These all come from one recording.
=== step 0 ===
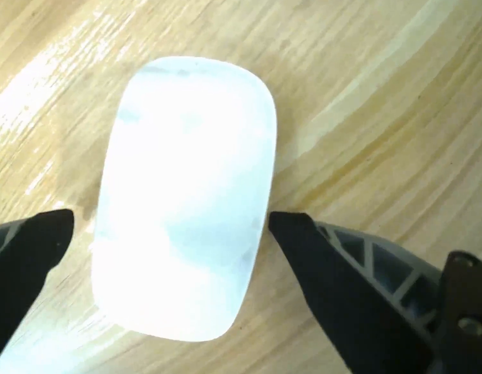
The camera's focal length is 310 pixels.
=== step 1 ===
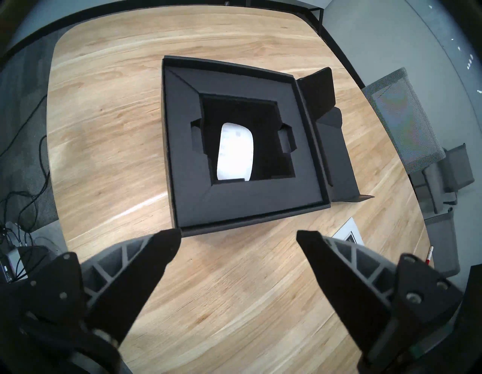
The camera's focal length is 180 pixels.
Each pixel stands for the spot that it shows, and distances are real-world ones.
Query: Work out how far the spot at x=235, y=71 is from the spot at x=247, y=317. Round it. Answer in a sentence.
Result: They're about 42 centimeters apart.
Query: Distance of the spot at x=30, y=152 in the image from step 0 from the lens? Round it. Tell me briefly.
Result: Roughly 11 centimeters.
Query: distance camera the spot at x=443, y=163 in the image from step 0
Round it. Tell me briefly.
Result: Looks like 13 centimeters.
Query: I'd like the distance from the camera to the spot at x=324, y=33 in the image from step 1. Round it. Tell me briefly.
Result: 205 centimeters from the camera.
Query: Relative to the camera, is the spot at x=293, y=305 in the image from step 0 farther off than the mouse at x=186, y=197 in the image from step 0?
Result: yes
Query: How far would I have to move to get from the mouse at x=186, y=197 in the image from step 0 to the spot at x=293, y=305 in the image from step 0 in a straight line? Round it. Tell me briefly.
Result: Approximately 7 centimeters.
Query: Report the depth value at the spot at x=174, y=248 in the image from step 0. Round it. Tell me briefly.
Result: Roughly 11 centimeters from the viewpoint.
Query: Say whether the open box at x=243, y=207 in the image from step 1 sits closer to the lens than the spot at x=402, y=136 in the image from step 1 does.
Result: yes
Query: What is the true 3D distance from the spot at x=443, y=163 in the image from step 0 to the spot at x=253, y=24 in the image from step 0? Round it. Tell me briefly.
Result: 9 centimeters
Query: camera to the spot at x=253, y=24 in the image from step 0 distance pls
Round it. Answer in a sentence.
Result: The camera is 11 centimeters from the spot at x=253, y=24 in the image from step 0.
